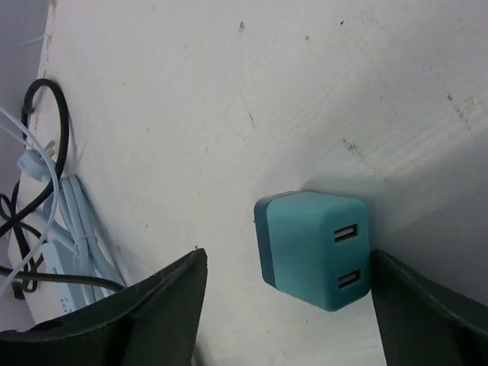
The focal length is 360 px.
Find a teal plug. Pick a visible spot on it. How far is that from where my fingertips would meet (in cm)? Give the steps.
Where the fingertips would meet: pixel (288, 259), depth ~ 14.9 cm
Teal plug: pixel (313, 244), depth ~ 12.6 cm
Ahead = object depth - fingertip depth = 12.6 - 14.9 = -2.3 cm
Right of the fingertips ~ 0.9 cm
Down from the fingertips ~ -0.8 cm
Straight-line distance = sqrt(ahead**2 + right**2 + down**2) = sqrt((-2.3)**2 + 0.9**2 + (-0.8)**2) = 2.6 cm
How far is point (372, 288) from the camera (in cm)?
14.6
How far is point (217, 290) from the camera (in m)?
0.24
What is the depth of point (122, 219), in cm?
31.5
